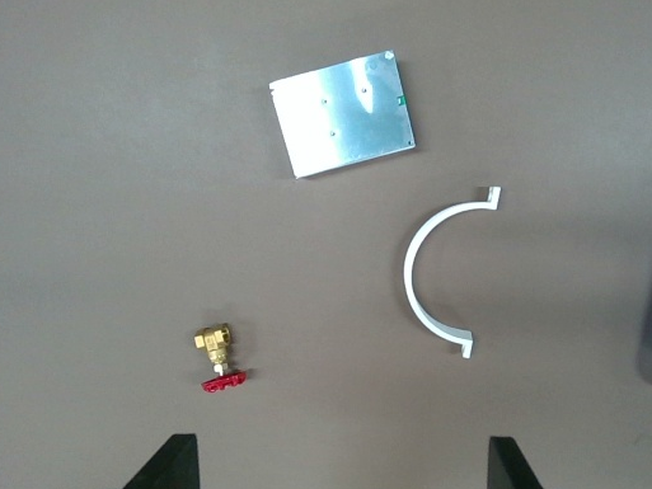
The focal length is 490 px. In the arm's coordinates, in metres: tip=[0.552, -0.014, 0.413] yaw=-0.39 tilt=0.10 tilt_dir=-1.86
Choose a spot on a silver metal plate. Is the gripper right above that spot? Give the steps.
Silver metal plate: at (342, 113)
Where the gripper would land: (361, 264)
Offset right in the image ≈ -0.016 m
Offset up in the image ≈ 0.164 m
Image right, in the arm's axes = (cos(yaw), sin(yaw)) = (cos(-0.39), sin(-0.39)) = (0.925, -0.380)
Image up, in the arm's axes = (-sin(yaw), cos(yaw)) = (0.380, 0.925)
Move = offset right * image right + offset up * image up = -0.016 * (0.925, -0.380) + 0.164 * (0.380, 0.925) = (0.048, 0.158) m
Goal = tip + move = (0.552, -0.014) + (0.048, 0.158) = (0.600, 0.144) m
Distance to move = sqrt(0.048^2 + 0.158^2) = 0.165 m
Lined up (within 0.02 m)? 0.165 >= 0.02, so no
